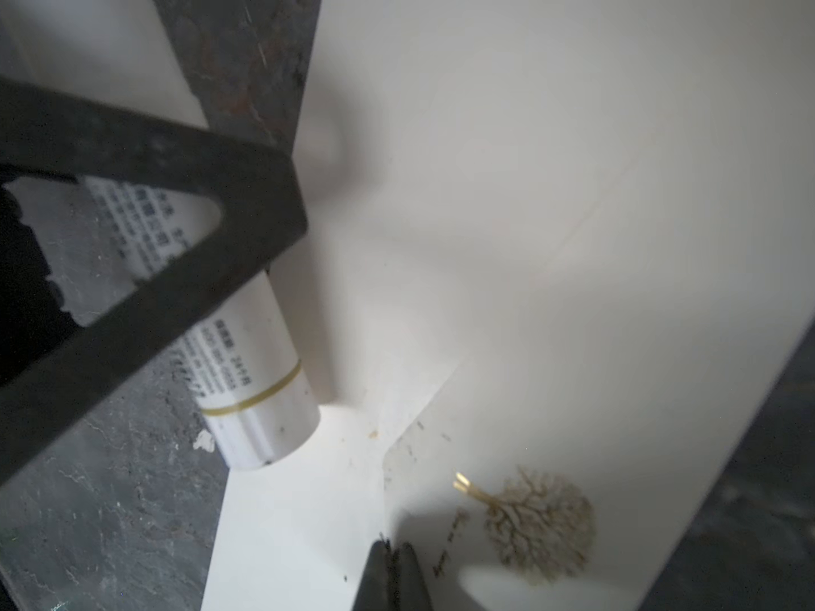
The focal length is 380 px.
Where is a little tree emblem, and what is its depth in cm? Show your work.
Location: (540, 532)
Edge pixels: (520, 467), (531, 582)
Size in the image = √((531 − 520)² + (582 − 467)²) = 116 px
Real size ≈ 2.4 cm
Depth = focal length × real size ÷ size in the image = 380 × 2.4 ÷ 116 = 7.9 cm
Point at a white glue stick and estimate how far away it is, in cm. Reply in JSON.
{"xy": [252, 378], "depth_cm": 8.1}
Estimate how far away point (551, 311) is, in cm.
7.2
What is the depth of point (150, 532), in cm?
16.3
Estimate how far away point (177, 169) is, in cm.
6.2
